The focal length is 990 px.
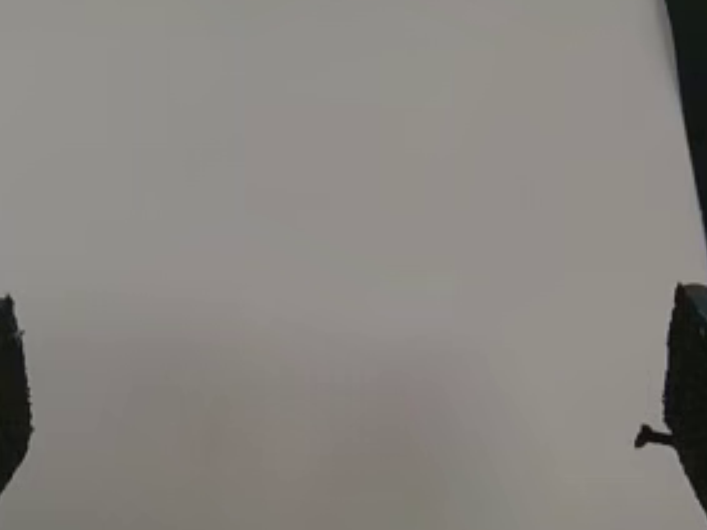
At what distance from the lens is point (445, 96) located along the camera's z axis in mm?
404

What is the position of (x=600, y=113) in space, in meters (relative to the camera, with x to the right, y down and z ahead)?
(0.099, -0.060, 0.394)

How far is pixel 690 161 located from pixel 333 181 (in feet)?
0.45

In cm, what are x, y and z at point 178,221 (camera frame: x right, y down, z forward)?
(-6.3, -1.6, 36.5)

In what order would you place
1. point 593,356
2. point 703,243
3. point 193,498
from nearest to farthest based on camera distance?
point 193,498
point 593,356
point 703,243

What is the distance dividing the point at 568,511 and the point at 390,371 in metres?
0.07

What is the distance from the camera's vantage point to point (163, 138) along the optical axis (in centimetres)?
39.3

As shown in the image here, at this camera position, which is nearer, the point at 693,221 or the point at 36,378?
the point at 36,378

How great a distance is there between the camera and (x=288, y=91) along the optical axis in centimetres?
40.9

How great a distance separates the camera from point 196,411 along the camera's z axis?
12.24 inches

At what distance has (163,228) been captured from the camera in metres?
0.36

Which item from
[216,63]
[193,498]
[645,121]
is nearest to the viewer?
[193,498]

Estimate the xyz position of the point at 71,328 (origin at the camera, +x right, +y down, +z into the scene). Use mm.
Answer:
(-95, 22, 335)

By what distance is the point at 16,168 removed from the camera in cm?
38.6

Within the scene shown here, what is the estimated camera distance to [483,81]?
1.340ft

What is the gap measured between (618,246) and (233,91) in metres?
0.17

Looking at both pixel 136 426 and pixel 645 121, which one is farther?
pixel 645 121

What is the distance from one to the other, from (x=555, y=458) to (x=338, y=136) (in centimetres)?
16.0

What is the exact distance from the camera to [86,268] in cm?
35.1

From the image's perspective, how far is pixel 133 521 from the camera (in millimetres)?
287

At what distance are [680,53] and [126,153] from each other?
233 mm

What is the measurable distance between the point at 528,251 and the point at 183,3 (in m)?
0.20

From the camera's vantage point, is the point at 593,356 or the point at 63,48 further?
the point at 63,48
